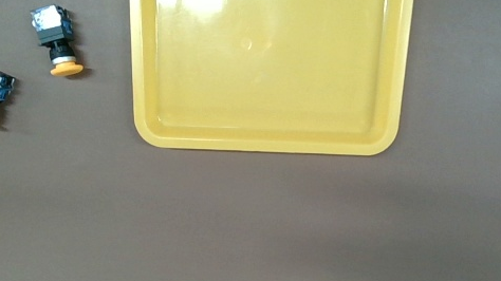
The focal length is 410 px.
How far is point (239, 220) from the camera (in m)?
0.578
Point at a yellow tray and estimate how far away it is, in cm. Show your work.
Position in the image: (271, 141)
Edges: (131, 40), (408, 40)
Size in pixels = 408 − 131 = 277 px
Physical size ≈ 33.6 cm
Depth = focal length × physical size / size in pixels = 410 × 33.6 / 277 = 49.7 cm
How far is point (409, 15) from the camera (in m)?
0.483
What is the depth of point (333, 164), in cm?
55.4
